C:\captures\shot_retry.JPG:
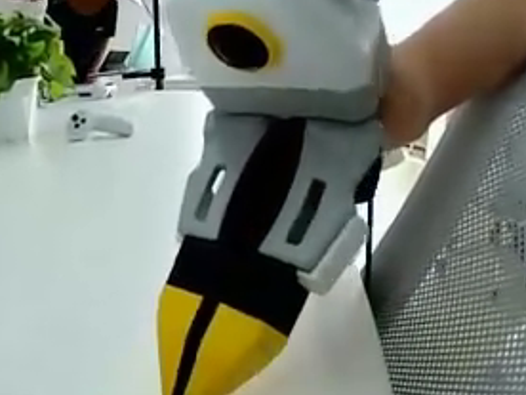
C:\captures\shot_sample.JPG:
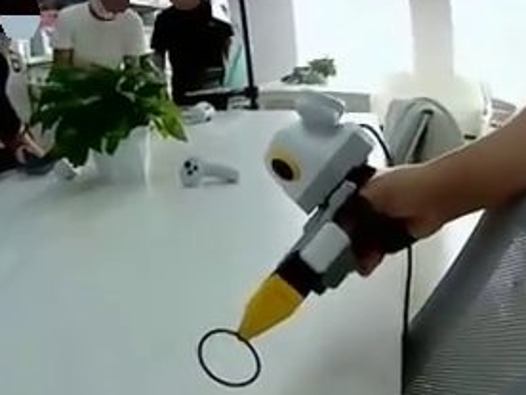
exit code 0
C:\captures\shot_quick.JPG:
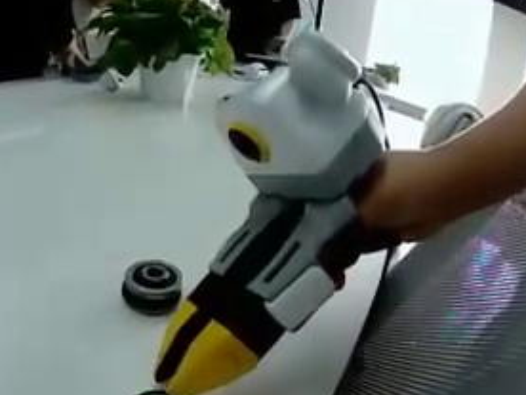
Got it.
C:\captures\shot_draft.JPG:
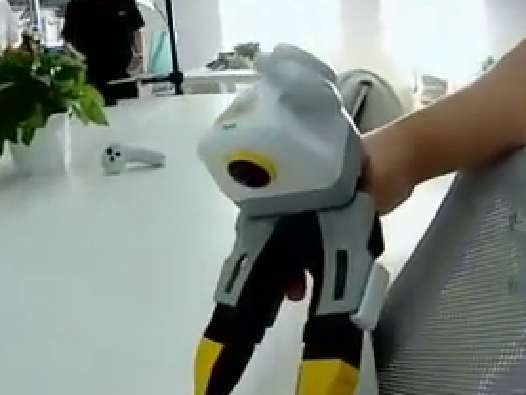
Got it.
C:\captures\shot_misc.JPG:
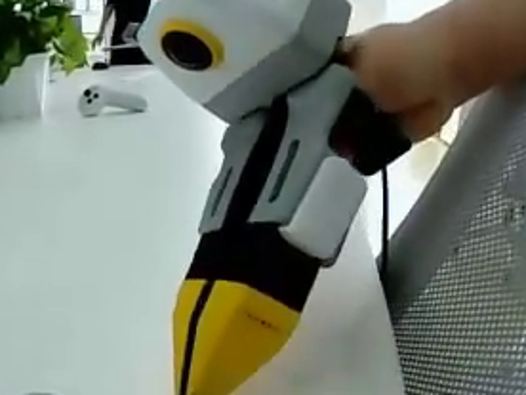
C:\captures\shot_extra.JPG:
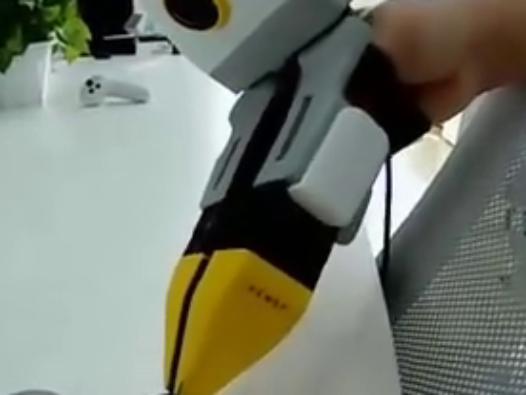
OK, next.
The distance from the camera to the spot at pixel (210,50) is 15.6 cm.
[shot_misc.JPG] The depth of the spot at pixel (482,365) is 17.0 cm.
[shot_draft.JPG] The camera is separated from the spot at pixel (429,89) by 478.7 cm.
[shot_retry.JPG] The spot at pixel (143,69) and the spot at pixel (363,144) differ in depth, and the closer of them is the spot at pixel (363,144).
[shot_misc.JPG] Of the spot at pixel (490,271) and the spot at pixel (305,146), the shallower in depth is the spot at pixel (305,146).
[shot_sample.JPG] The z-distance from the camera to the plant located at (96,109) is 80.9 cm.
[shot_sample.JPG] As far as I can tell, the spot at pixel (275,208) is 72.1 cm from the camera.
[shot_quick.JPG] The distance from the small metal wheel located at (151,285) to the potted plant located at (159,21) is 75.2 cm.
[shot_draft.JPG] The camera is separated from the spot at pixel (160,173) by 74.8 cm.
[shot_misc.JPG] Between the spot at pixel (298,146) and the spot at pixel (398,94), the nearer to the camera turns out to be the spot at pixel (298,146).
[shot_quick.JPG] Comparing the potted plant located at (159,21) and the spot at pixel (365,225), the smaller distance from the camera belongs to the spot at pixel (365,225).
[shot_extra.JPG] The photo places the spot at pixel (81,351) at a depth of 16.3 cm.
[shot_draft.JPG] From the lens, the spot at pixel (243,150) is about 19.3 cm away.
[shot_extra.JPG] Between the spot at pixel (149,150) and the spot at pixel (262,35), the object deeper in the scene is the spot at pixel (149,150).
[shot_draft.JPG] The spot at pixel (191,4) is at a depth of 520.0 cm.
